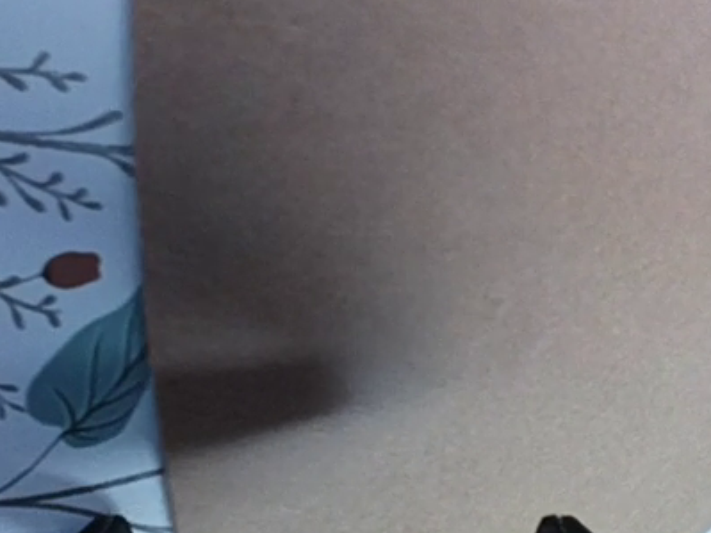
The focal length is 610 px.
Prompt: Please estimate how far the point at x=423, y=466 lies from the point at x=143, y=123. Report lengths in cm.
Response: ~9.2 cm

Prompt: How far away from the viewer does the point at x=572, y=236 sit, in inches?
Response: ~5.3 in

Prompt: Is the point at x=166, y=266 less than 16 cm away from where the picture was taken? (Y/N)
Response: Y

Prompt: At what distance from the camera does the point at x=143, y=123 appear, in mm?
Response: ~80 mm

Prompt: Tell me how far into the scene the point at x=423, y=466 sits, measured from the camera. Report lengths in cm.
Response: ~12.8 cm

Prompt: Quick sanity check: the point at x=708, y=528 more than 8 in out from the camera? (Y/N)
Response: Y

